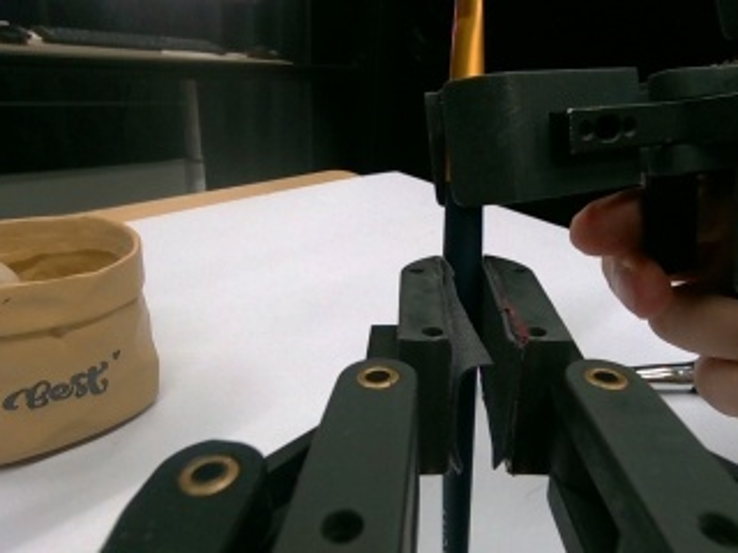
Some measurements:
- I need to know: is the spot at (252, 150) over 0.9 meters from the camera?
(A) Yes
(B) No
- A
- What depth does the camera see the spot at (157, 231) at?
(A) 0.2 meters
(B) 0.1 meters
(C) 0.4 meters
(D) 0.8 meters
- C
- Is the camera closer to the spot at (167, 86) than to the spot at (388, 314)?
(A) No
(B) Yes
- A
- Tell me how far into the scene the spot at (171, 111) sits, measured from the camera.
(A) 1.7 meters
(B) 1.0 meters
- A
- Measure the straight-line distance from the spot at (252, 150) to the spot at (157, 231).
(A) 1.8 meters
(B) 5.1 meters
(C) 3.0 meters
(D) 1.1 meters
- A
